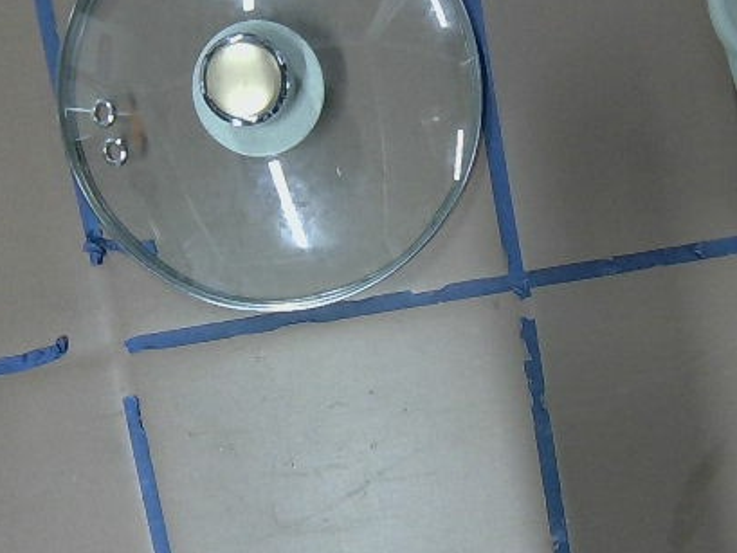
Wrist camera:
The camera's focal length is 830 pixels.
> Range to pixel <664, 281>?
Depth: 46.7 cm.
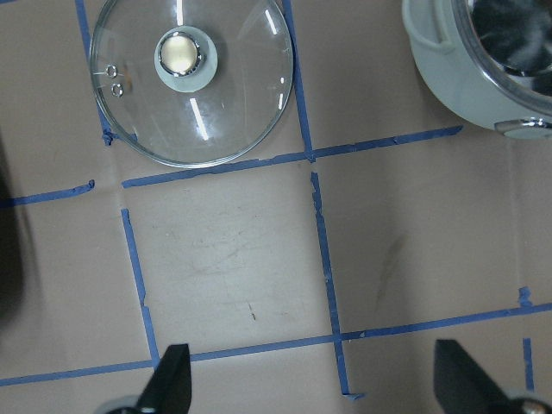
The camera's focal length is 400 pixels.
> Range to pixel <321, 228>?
Depth: 49.8 cm.
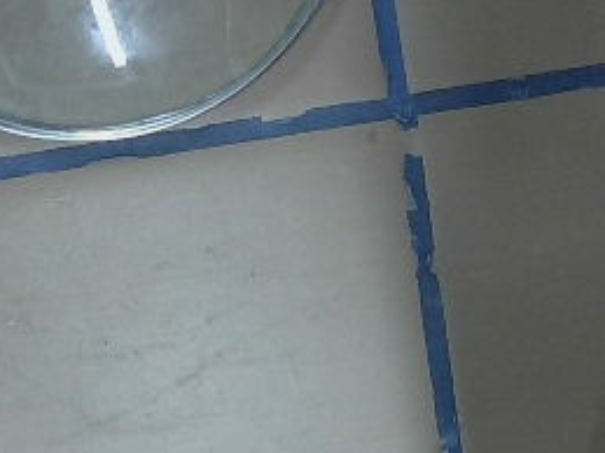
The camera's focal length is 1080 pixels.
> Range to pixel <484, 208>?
Depth: 48.6 cm.
